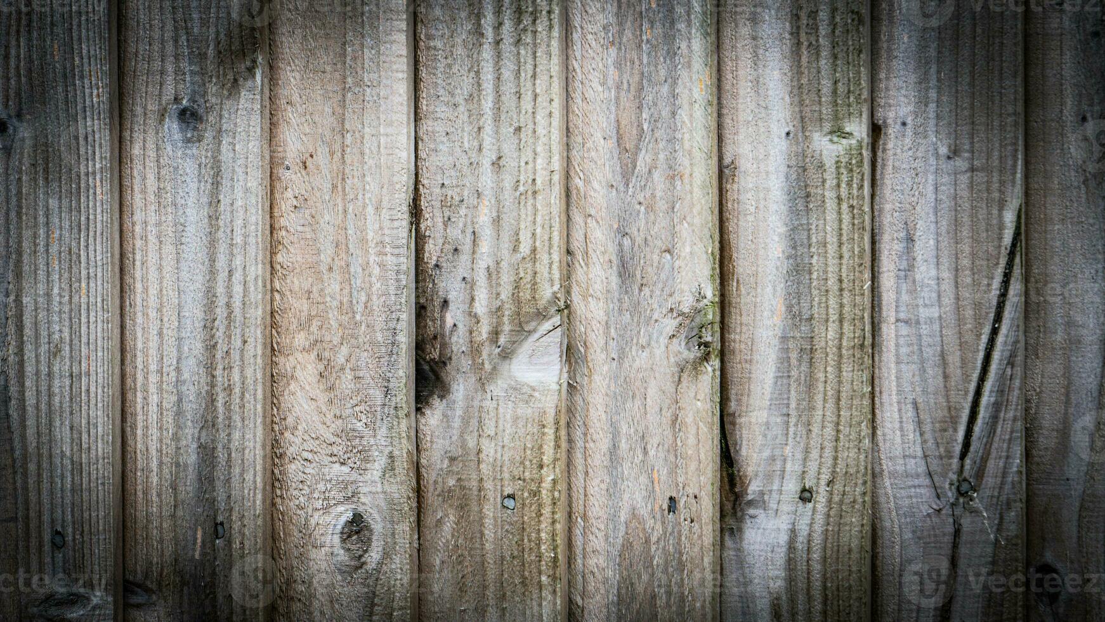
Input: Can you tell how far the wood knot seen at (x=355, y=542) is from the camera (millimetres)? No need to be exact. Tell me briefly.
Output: About 491 millimetres from the camera.
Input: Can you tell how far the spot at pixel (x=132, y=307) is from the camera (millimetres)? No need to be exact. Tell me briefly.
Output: About 490 millimetres from the camera.
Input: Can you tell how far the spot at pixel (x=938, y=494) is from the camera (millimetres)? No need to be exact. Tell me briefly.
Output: About 489 millimetres from the camera.
